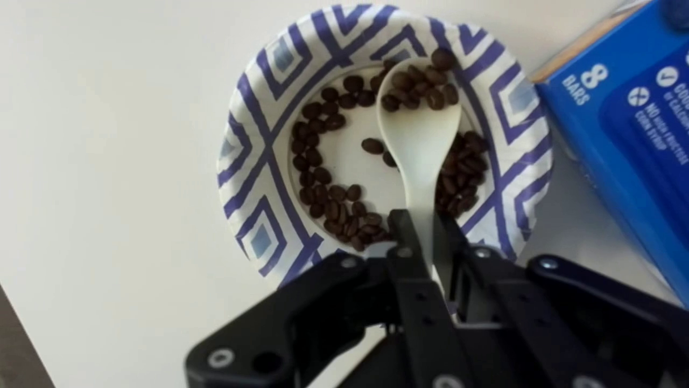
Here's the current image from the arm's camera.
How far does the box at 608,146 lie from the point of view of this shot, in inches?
6.3
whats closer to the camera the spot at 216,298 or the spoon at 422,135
spoon at 422,135
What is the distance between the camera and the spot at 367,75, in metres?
0.192
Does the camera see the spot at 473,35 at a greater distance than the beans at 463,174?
No
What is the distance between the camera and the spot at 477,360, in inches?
3.3
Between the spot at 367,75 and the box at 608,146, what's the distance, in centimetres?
10.8
